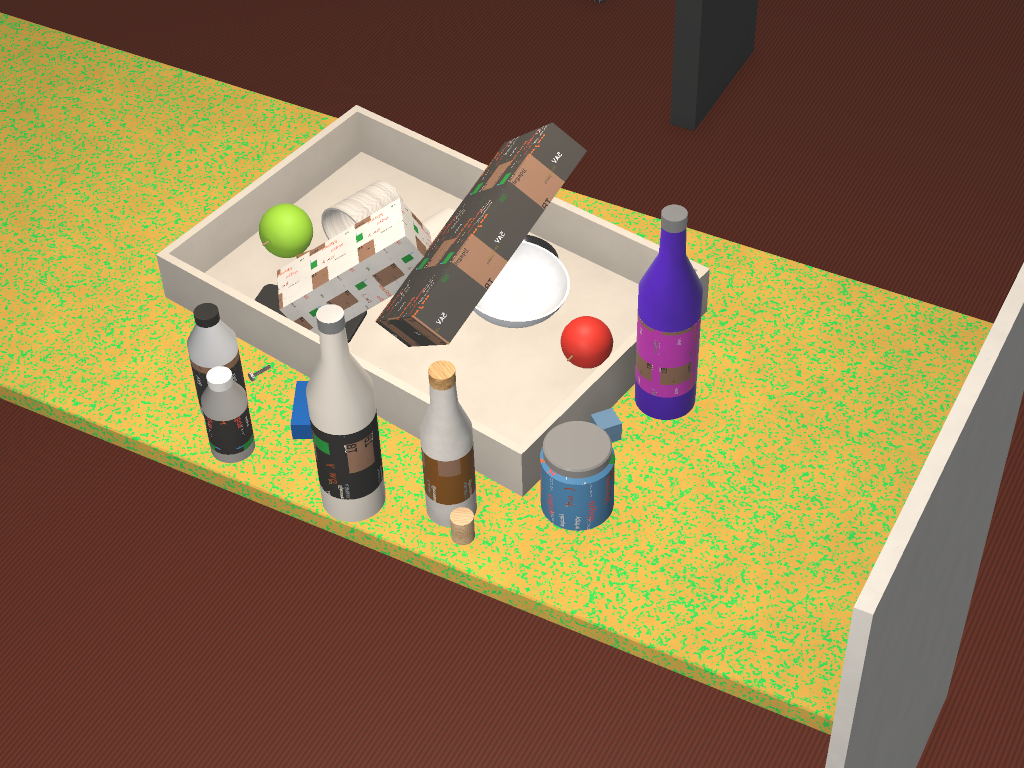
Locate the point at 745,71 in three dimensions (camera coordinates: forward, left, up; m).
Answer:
(4.122, -0.530, 0.709)

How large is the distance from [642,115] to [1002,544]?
1.358m

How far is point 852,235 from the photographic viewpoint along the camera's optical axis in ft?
12.189

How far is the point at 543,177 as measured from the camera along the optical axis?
2.129 metres

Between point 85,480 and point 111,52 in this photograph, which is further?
point 85,480

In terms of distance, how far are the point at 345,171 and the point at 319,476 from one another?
0.636 metres

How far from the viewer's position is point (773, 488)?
216.5 centimetres

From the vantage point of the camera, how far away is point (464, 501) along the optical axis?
6.924 ft

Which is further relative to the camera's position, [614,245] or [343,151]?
[343,151]

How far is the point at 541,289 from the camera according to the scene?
7.773 feet

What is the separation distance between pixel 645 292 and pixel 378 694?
3.572 ft

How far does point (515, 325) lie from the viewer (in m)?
2.289

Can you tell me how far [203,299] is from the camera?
236.8 cm

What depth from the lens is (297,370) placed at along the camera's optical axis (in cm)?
232.4

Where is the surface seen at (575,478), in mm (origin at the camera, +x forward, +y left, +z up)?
(2061, -72, -107)

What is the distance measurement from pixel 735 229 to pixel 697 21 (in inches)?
17.39

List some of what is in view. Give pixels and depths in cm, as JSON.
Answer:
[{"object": "bottle", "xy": [446, 448], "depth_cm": 203.8}, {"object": "cylinder", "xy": [462, 526], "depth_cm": 209.1}]
